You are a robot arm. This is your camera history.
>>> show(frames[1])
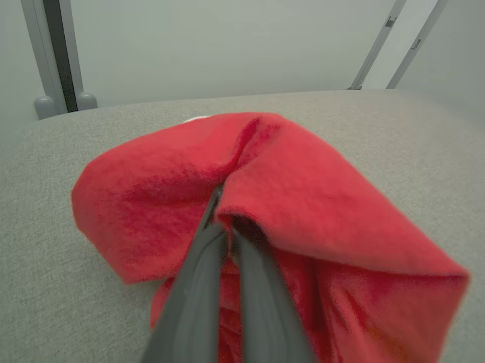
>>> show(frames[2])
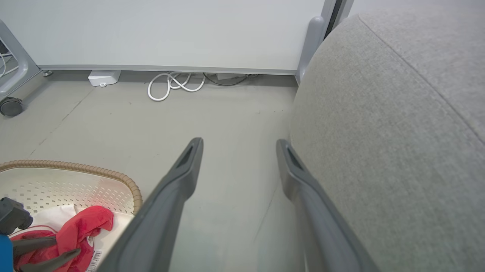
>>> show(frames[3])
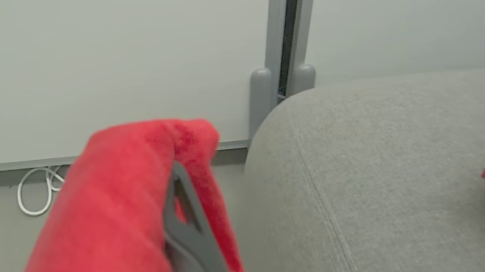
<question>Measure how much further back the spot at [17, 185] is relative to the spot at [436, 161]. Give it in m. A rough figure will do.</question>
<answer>0.46 meters.</answer>
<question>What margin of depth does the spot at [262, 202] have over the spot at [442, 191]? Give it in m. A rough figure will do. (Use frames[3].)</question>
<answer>0.11 meters.</answer>
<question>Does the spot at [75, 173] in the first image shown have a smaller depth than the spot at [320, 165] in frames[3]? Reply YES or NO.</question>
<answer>YES.</answer>
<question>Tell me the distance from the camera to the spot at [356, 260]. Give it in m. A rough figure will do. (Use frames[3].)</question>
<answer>0.29 meters.</answer>
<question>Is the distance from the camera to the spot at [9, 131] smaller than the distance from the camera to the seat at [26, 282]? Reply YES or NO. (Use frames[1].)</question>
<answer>NO.</answer>
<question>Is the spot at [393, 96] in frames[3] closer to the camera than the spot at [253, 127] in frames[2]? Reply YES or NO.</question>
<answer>YES.</answer>
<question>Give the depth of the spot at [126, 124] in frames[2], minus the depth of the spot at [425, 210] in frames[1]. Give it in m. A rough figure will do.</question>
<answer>0.28 meters.</answer>
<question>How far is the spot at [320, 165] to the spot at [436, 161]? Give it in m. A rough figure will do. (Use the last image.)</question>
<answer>0.09 meters.</answer>
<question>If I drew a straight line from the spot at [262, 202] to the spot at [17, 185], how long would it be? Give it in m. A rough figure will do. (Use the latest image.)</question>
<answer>0.65 meters.</answer>
